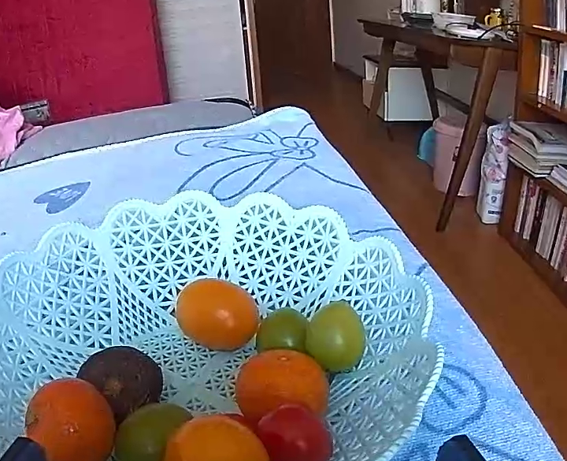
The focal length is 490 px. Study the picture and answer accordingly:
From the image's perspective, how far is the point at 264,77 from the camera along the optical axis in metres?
4.714

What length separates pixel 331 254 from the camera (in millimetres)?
262

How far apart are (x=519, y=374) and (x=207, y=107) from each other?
1.705 meters

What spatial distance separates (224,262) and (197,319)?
2.23 inches

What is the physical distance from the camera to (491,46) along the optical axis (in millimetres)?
1541

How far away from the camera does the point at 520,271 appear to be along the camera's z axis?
160.0 cm

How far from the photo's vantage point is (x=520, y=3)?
4.733 feet

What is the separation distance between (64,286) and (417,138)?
284.7cm

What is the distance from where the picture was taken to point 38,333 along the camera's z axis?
0.737ft

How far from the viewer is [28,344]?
8.49 inches

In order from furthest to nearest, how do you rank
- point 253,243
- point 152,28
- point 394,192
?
point 152,28 → point 394,192 → point 253,243

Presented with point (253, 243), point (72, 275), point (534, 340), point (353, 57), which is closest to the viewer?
point (72, 275)

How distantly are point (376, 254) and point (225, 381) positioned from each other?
0.098 meters

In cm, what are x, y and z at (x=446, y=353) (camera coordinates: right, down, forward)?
(8.9, 6.3, 24.5)

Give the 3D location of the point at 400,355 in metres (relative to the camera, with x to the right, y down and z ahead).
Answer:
(0.050, 0.051, 0.197)

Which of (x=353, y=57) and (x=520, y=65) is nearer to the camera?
(x=520, y=65)

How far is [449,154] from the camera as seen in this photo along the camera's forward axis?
2155 mm

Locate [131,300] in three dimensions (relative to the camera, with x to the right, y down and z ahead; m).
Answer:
(-0.088, 0.039, 0.268)

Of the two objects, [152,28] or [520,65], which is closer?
[520,65]

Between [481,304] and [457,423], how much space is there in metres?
1.361

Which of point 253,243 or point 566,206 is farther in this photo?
point 566,206

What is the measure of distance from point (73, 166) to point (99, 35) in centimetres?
267.8

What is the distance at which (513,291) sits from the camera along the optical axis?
149.5cm
